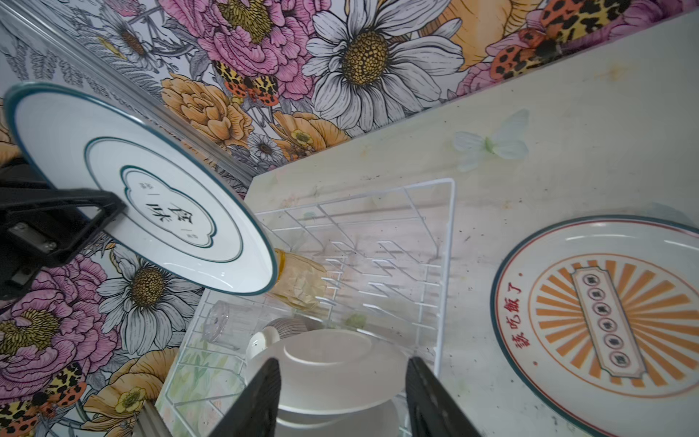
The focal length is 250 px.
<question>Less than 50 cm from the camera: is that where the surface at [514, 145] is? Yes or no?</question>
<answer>Yes</answer>
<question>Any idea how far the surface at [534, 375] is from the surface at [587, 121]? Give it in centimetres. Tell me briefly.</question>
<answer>Roughly 28.4 cm.</answer>
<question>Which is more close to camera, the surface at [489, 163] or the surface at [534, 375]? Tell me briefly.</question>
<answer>That's the surface at [534, 375].</answer>
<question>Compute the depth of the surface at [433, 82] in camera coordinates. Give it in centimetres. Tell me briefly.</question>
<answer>It's 45.3 cm away.</answer>
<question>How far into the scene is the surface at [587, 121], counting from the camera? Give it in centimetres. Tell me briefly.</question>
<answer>It's roughly 29.5 cm from the lens.</answer>
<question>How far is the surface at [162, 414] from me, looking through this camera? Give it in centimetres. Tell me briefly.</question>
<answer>The depth is 61.9 cm.</answer>
